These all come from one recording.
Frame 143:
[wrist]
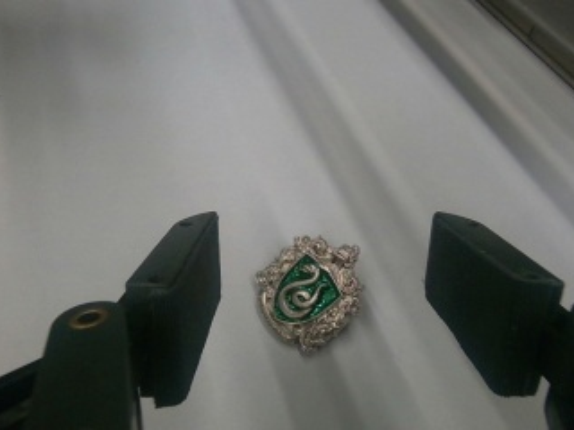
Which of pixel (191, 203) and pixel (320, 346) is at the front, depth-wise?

pixel (320, 346)

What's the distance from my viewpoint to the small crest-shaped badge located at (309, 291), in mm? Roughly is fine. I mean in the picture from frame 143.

about 129 millimeters

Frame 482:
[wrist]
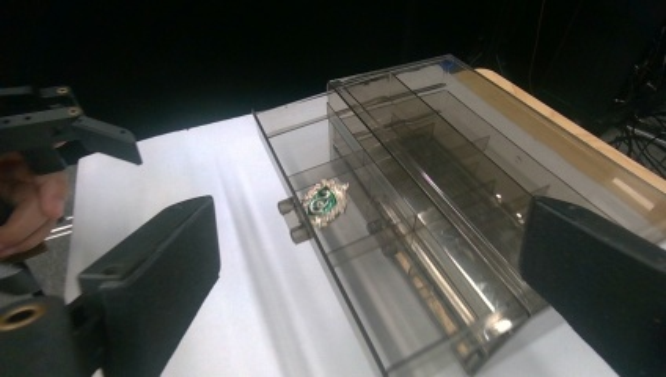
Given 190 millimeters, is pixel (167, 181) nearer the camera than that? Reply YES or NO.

NO

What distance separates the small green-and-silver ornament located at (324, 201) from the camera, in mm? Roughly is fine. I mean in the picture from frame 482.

about 238 millimeters

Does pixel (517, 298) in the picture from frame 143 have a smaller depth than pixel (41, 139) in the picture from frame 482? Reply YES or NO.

YES

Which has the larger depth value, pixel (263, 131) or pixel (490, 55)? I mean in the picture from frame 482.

pixel (490, 55)

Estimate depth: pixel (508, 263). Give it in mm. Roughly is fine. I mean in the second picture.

about 175 millimeters

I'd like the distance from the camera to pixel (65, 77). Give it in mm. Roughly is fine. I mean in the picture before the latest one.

about 206 millimeters

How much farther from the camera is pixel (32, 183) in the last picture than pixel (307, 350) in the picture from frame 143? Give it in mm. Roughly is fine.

121 millimeters

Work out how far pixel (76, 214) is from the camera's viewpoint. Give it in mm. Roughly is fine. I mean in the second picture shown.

about 340 millimeters

